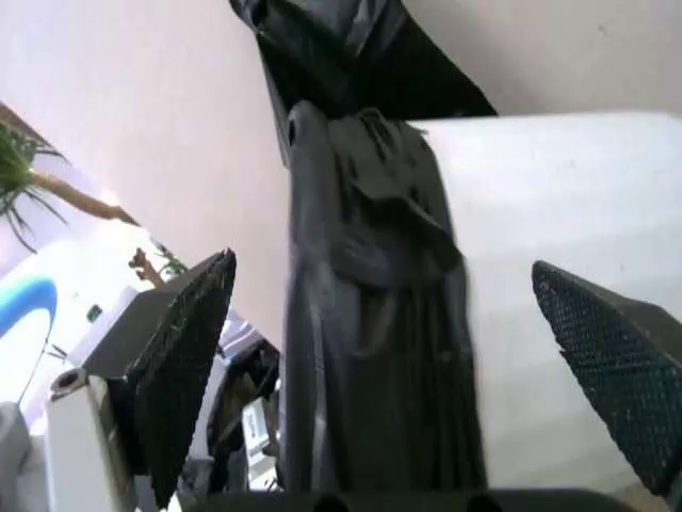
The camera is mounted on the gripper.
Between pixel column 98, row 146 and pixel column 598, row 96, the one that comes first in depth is pixel column 598, row 96.
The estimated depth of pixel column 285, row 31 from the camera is 0.416 m.
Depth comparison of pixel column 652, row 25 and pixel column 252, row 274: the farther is pixel column 252, row 274.
